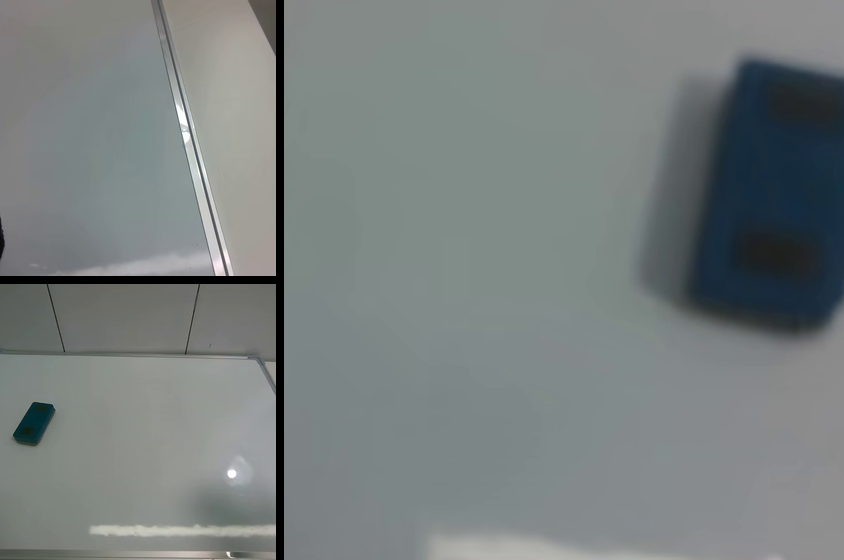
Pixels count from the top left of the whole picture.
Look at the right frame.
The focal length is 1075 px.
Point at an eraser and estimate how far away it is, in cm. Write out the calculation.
Position in the image: (786, 193)
Edges: (752, 324), (805, 70)
Size in the image = √((805 − 752)² + (324 − 70)²) = 259 px
Actual size ≈ 10.5 cm
Distance from the camera = focal length × actual size ÷ size in the image = 1075 × 10.5 ÷ 259 = 43.6 cm
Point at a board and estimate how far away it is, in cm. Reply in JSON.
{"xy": [445, 373], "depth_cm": 42.1}
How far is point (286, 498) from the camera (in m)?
0.407
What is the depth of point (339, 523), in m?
0.402
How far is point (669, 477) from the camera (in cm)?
40.4
